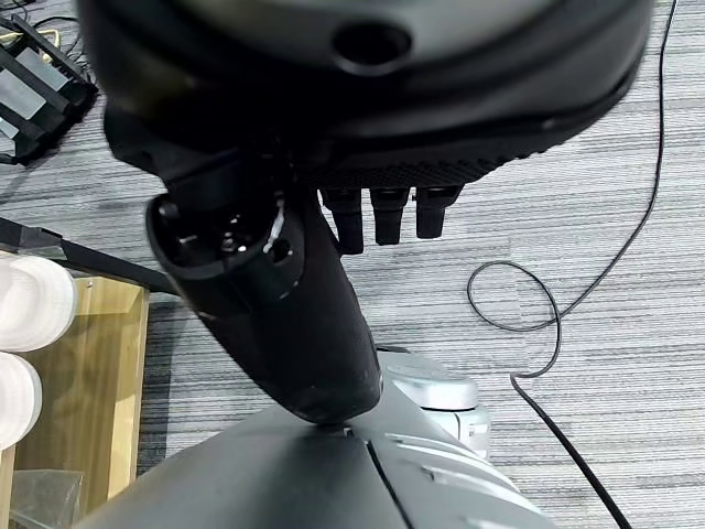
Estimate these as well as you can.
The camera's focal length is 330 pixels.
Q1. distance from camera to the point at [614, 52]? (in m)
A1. 0.039 m.

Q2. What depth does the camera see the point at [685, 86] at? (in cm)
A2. 54.0 cm.

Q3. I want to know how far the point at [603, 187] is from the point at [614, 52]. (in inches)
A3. 24.5 in.

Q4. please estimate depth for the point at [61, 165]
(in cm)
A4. 66.4 cm.

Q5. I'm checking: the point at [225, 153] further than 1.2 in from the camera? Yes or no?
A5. Yes.

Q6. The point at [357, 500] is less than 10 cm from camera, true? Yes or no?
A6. Yes.

